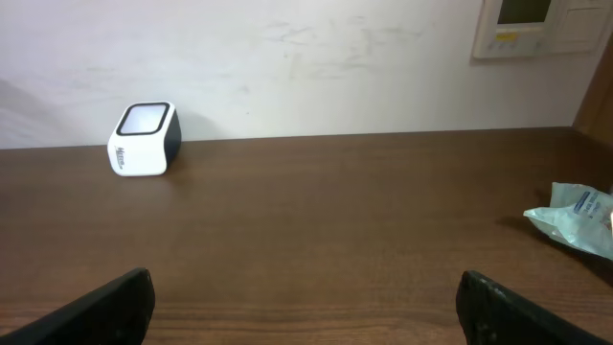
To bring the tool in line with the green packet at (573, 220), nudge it right.
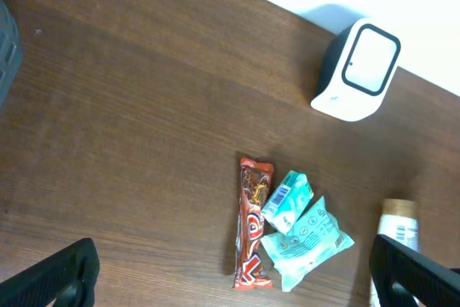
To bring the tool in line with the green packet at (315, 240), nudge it right.
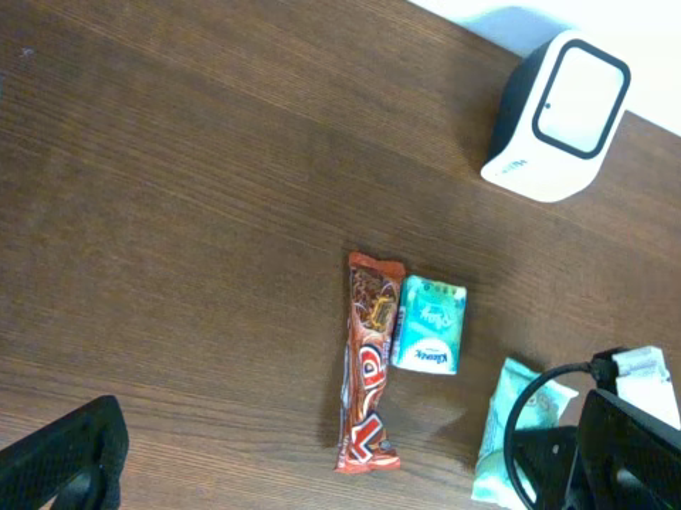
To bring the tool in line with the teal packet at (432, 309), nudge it right.
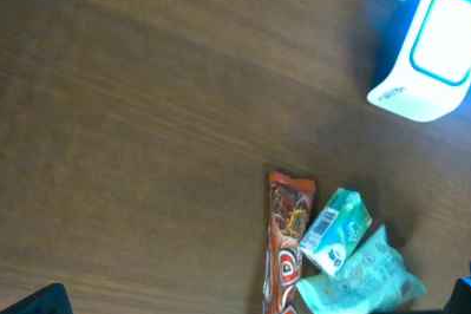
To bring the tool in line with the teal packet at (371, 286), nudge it right.
